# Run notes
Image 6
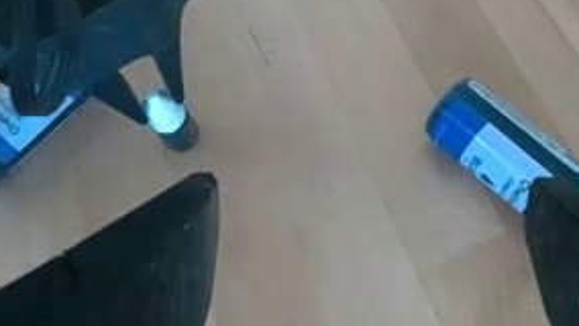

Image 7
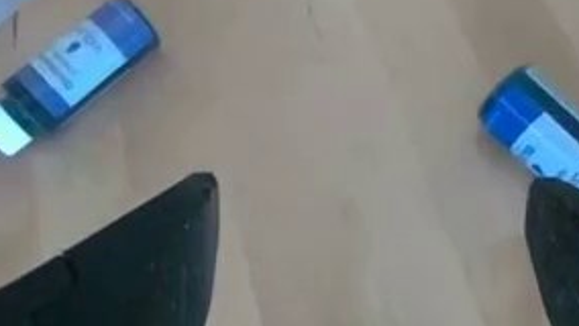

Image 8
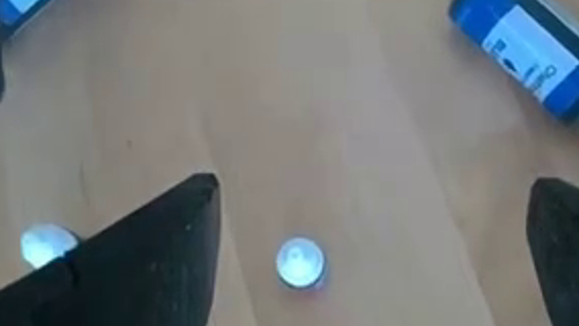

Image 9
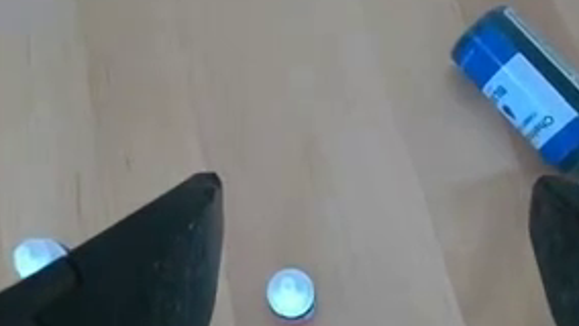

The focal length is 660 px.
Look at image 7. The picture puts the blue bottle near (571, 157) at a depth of 28 cm.
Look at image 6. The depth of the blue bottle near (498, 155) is 29 cm.
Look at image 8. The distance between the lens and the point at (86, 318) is 7 cm.
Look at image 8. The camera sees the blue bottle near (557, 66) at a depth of 27 cm.
